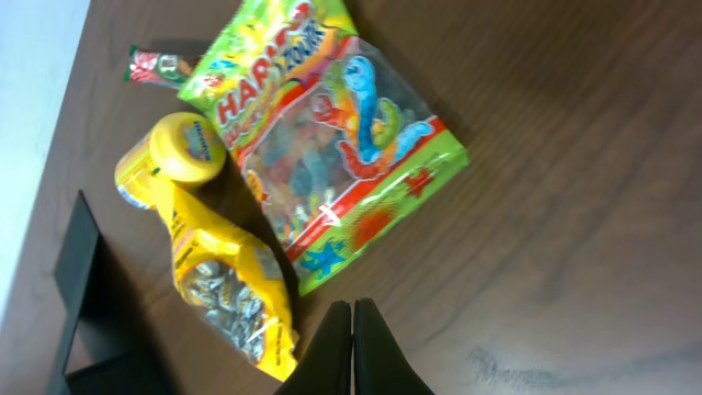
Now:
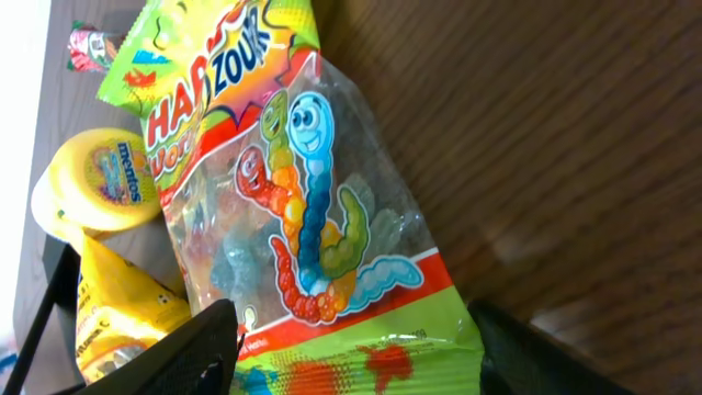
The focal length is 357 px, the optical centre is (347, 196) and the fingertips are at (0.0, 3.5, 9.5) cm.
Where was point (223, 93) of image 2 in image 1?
[293, 71]
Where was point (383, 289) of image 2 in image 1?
[414, 141]
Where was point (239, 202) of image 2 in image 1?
[311, 131]
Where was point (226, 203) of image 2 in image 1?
[302, 133]
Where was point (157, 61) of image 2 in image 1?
[226, 66]
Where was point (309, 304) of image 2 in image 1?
[370, 168]
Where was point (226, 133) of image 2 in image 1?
[297, 93]
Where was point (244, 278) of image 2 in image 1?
[320, 174]
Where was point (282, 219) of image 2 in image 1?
[345, 130]
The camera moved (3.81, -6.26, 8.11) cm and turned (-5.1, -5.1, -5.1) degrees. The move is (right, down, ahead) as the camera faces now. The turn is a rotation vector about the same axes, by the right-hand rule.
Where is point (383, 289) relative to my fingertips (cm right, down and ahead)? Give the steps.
In image 1: (414, 141)
Lens distortion: small
Corrected for the turn = (414, 141) rotated by (5.1, 5.1, 5.1) degrees = (455, 114)
Shift in y = 114 - 289 = -175 px
Pixels from centre = 114 - 196 = -82 px
Depth = (focal length × move down - pixels from centre × move ahead) / shift = (357 × (-6.26) - (-82) × 8.11) / (-175) = (-2234.82 - (-665.02)) / (-175) = -1569.8 / (-175) = 9.0 cm
Right of the camera = (x - centre x) × depth / focal length = (383 - 347) × 9.0 / 357 = 0.9 cm
Down from the camera = (y - centre y) × depth / focal length = (289 - 196) × 9.0 / 357 = 2.3 cm
Offset = (right, down, depth) - fingertips = (0.9, 2.3, 9.0) - (0.0, 3.5, 9.5) = (0.9, -1.2, -0.5) cm
Would closing now pinch that exact spot? maybe
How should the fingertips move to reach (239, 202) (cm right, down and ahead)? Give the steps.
In image 1: (311, 131)
Lens distortion: small
Corrected for the turn = (311, 131) rotated by (5.1, 5.1, 5.1) degrees = (350, 96)
Shift in x = 350 - 239 = 111 px
Pixels from centre = 350 - 347 = 3 px
Depth = (focal length × move right - pixels from centre × move ahead) / shift = (357 × 3.81 - 3 × 8.11) / 111 = (1360.17 - 24.33) / 111 = 1335.84 / 111 = 12.0 cm
Right of the camera = (x - centre x) × depth / focal length = (239 - 347) × 12.0 / 357 = -3.6 cm
Down from the camera = (y - centre y) × depth / focal length = (202 - 196) × 12.0 / 357 = 0.2 cm
Offset = (right, down, depth) - fingertips = (-3.6, 0.2, 12.0) - (0.0, 3.5, 9.5) = (-3.6, -3.3, 2.5) cm
Would closing now pinch that exact spot? no
